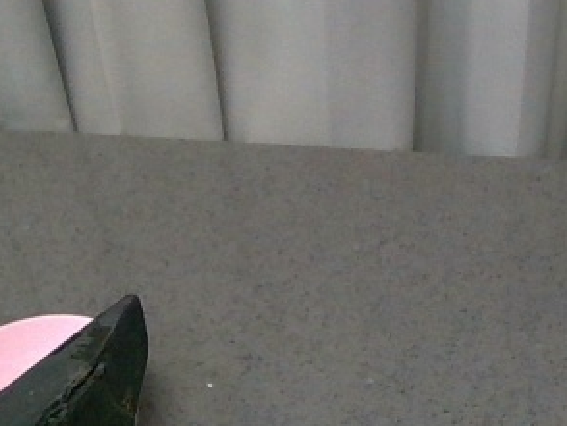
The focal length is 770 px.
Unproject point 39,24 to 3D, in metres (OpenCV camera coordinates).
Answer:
(-0.209, -0.165, 0.682)

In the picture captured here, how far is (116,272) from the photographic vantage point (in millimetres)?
573

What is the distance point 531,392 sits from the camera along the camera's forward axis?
0.448 m

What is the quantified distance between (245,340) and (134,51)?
294mm

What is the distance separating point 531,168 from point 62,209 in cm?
38.8

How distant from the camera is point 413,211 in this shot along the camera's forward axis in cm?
60.2

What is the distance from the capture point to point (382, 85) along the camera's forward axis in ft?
2.139

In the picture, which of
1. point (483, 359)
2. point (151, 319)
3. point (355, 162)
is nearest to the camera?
point (483, 359)

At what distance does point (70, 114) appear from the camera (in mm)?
750

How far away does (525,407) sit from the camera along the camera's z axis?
440 mm

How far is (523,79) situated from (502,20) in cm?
5.6

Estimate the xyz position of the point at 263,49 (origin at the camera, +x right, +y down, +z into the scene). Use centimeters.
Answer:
(-1.7, -14.2, 66.4)

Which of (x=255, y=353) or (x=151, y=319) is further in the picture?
(x=151, y=319)

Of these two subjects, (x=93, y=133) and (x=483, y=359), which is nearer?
(x=483, y=359)

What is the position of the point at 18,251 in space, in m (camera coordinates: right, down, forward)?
(-0.195, 0.027, 0.603)

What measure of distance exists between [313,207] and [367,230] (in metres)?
0.054

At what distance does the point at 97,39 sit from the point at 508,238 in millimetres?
384

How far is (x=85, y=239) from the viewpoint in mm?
608

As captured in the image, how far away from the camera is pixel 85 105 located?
0.736m

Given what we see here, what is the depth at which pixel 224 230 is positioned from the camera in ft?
1.970

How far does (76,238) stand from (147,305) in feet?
0.340

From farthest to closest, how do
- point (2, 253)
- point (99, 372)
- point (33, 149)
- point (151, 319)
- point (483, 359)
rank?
point (33, 149) → point (2, 253) → point (151, 319) → point (483, 359) → point (99, 372)

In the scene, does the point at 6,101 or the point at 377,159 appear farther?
the point at 6,101
